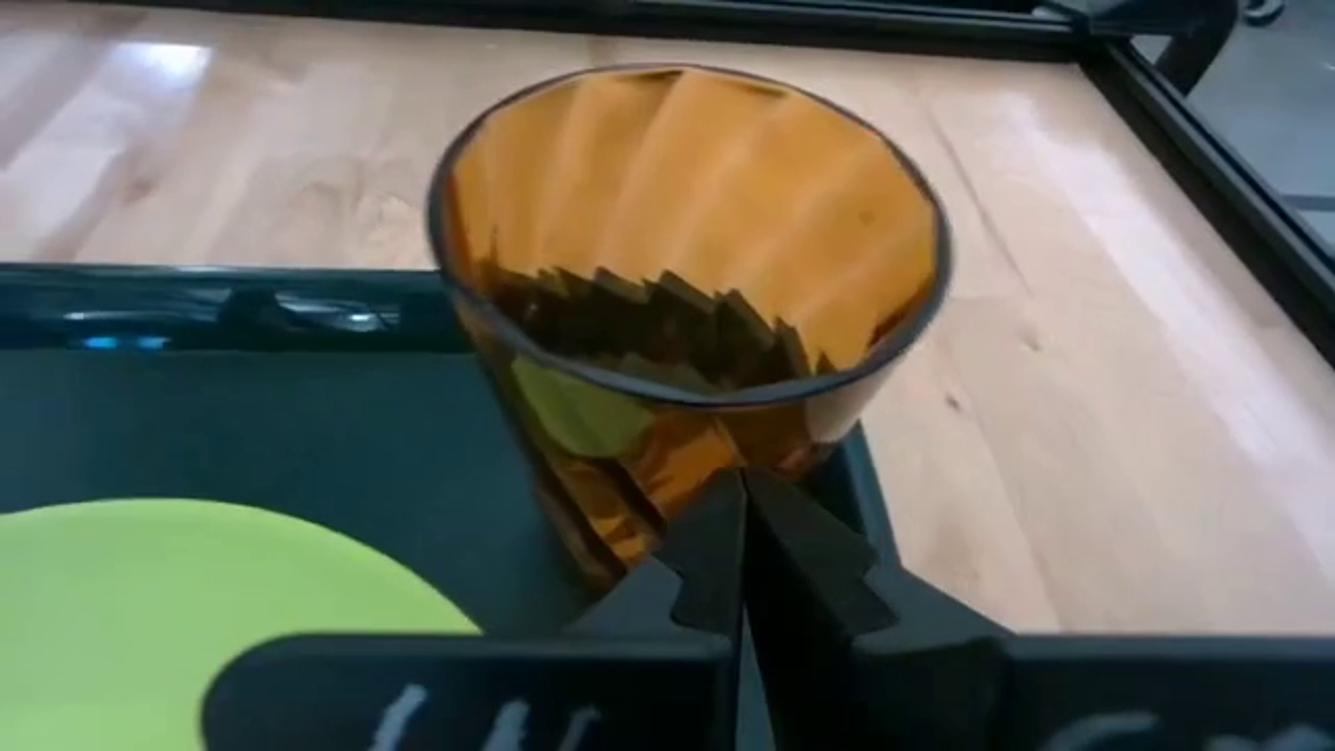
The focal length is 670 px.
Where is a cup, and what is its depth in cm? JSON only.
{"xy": [689, 230], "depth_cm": 15.0}
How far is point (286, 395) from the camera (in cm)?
21.3
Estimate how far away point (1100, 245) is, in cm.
29.7
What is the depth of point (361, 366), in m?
0.221
